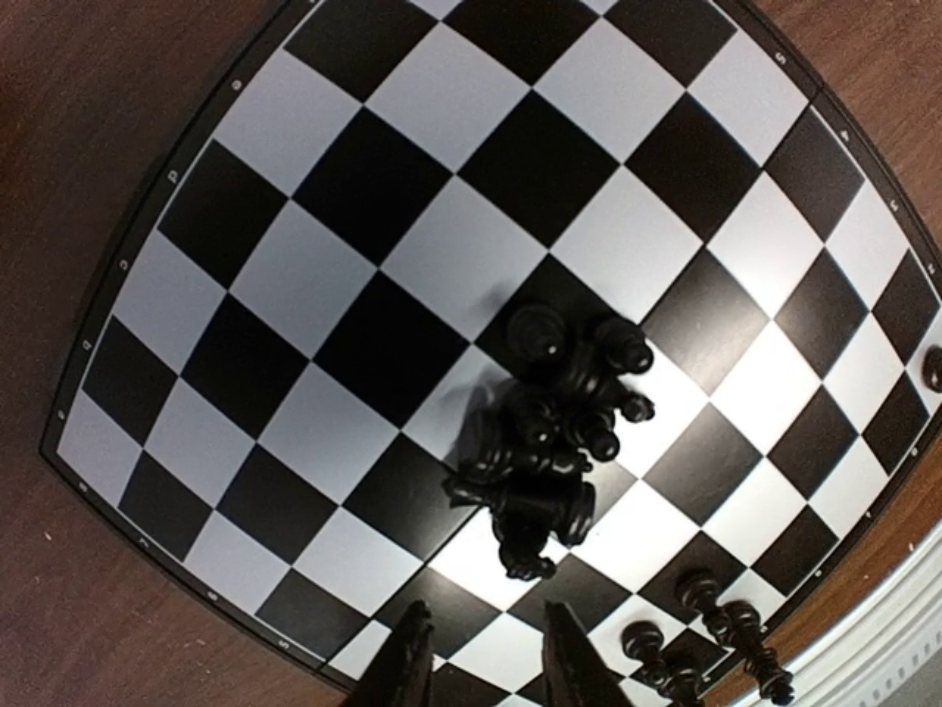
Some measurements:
<question>The small glossy black pawn at <535, 327> — how much sideways and how much up or down to line up?</question>
<answer>right by 0.011 m, then up by 0.045 m</answer>
<question>remaining TCP advance to the small glossy black pawn at <535, 327>?</question>
<answer>0.055 m</answer>
